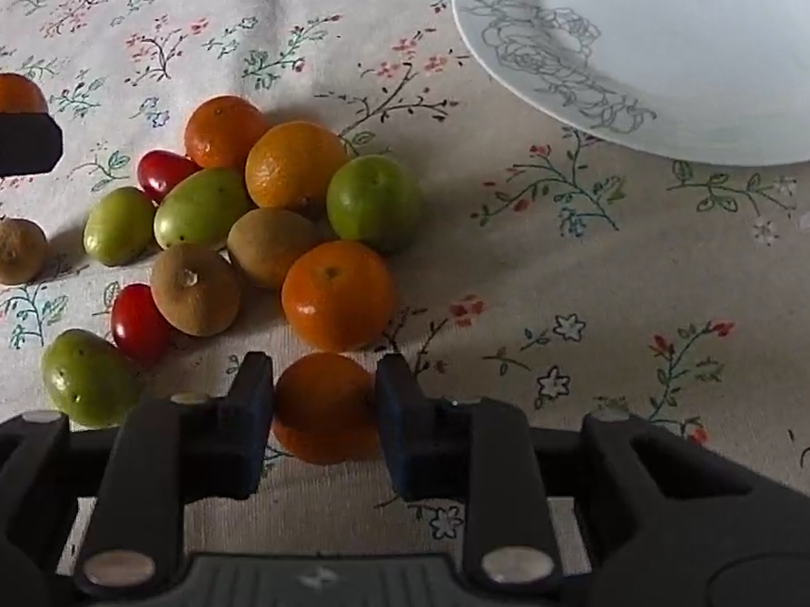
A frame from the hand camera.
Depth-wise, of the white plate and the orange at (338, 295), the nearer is the orange.
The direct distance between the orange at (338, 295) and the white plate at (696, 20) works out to 7 inches.
